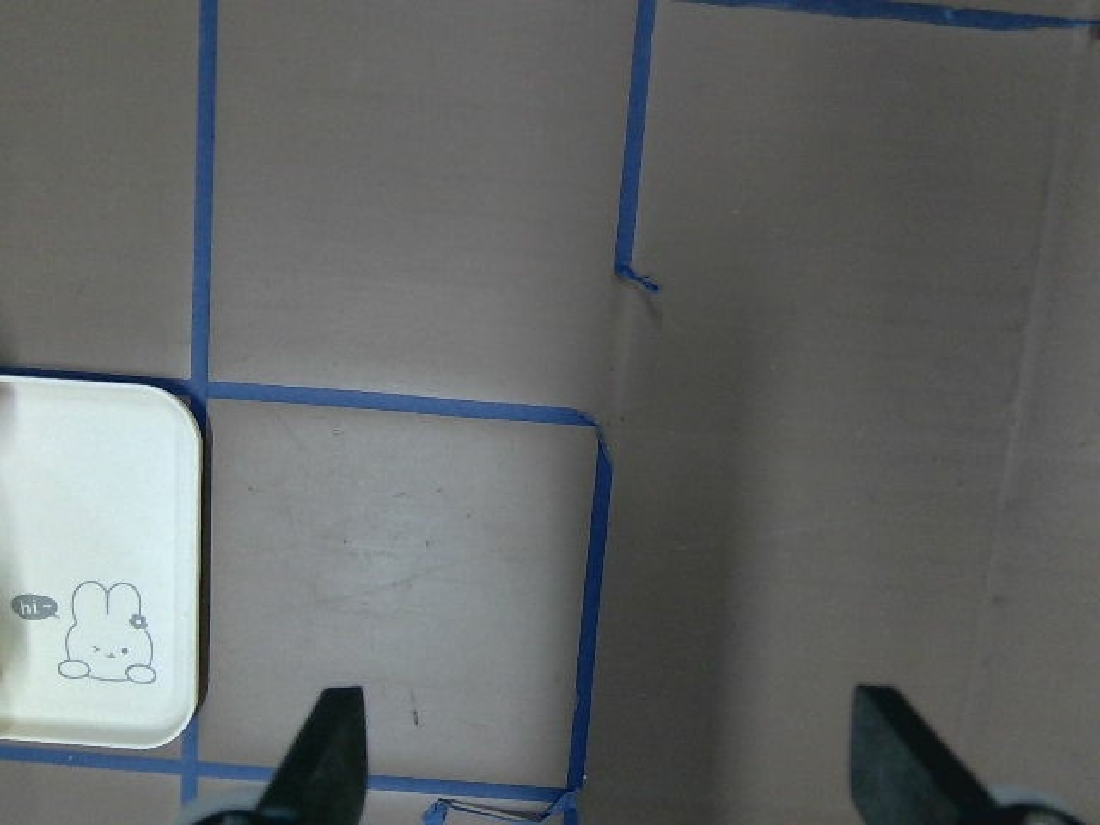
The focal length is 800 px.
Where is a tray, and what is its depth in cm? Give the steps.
Location: (100, 459)
Endpoints: (100, 384), (100, 745)
Span in the image = 745 − 384 = 361 px
Real span ≈ 22.3 cm
Depth = focal length × real span / span in the image = 800 × 22.3 / 361 = 49.4 cm
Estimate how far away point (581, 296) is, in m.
0.459
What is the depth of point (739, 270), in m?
0.457
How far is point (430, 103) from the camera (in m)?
0.445
